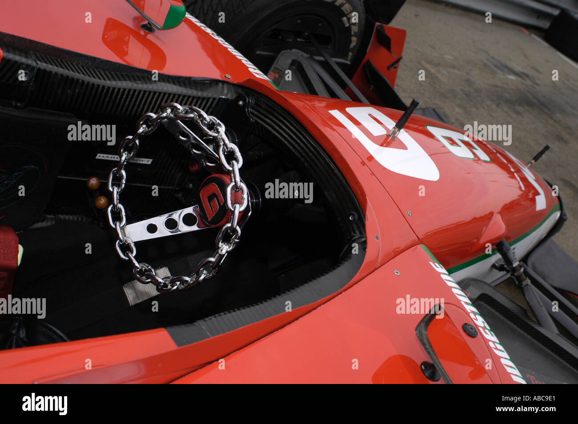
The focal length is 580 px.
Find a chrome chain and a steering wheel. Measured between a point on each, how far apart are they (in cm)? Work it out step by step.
Chrome chain: pixel (233, 206), depth ≈ 80.8 cm
Steering wheel: pixel (202, 215), depth ≈ 88.1 cm
Gap across the image ≈ 5.6 cm
Depth gap = 88.1 - 80.8 = 7.3 cm
Straight-line distance = √(gap across the image² + depth gap²) = √(5.6² + 7.3²) = 9.2 cm
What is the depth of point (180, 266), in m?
1.196
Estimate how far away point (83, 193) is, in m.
1.139
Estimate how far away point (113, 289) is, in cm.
111.8
